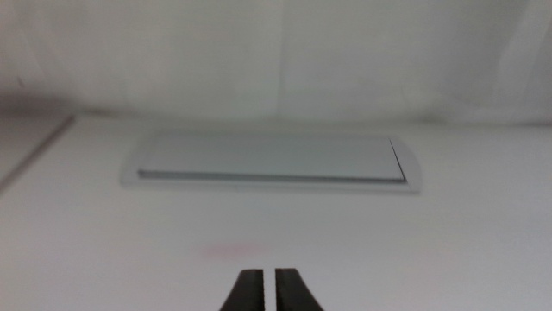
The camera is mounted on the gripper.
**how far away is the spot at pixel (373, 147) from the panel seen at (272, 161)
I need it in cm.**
12.8cm.

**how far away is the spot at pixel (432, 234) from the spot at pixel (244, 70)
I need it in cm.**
29.9cm.

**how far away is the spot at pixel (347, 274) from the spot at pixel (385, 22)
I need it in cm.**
30.0cm.

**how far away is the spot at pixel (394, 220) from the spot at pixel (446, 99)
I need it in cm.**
23.6cm.

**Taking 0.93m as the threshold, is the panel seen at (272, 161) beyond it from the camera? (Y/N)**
N.

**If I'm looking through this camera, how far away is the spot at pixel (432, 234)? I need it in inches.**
14.1in.

